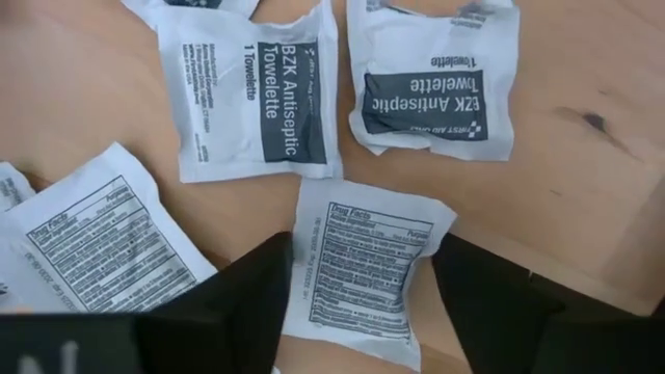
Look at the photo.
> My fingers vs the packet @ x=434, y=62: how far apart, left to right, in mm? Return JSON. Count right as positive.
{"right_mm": 18}
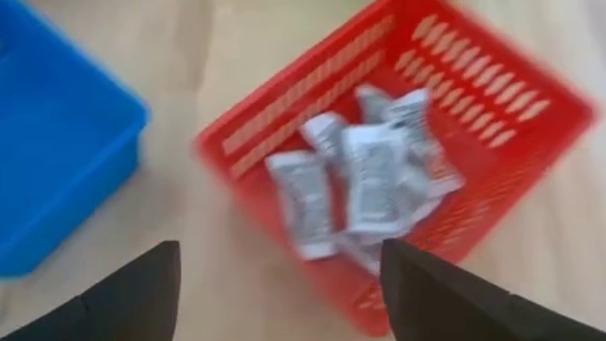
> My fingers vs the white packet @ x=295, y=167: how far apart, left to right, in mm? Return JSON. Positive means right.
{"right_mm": 17}
